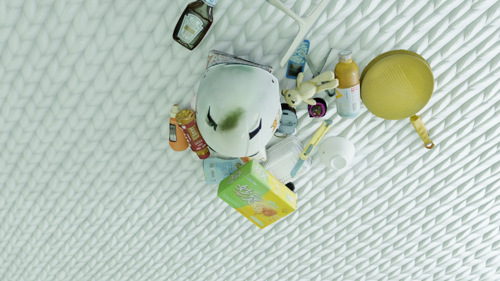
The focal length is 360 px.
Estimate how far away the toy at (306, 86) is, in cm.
99.3
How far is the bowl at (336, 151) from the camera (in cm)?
113.5
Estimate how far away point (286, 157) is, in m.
1.130
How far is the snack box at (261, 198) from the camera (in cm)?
114.5
